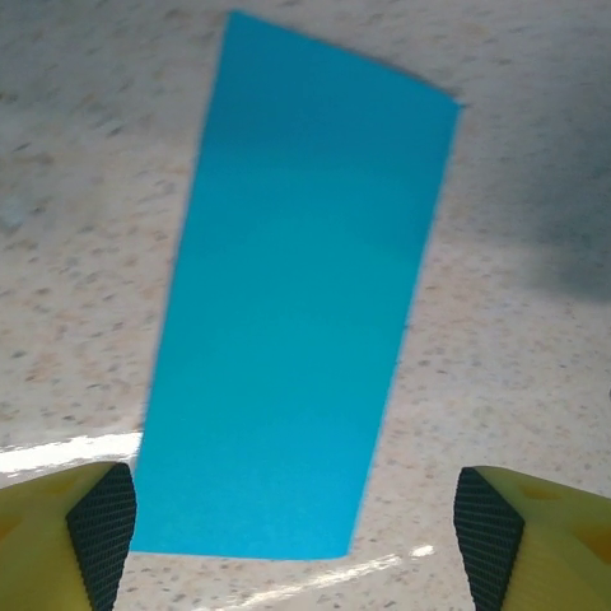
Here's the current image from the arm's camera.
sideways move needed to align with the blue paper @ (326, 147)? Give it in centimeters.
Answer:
Right by 1 cm.
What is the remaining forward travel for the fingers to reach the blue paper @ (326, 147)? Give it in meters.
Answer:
Approximately 0.12 m.
